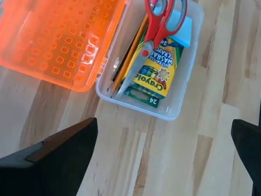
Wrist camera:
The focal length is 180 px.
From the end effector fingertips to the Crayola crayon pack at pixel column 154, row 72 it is 7 in.
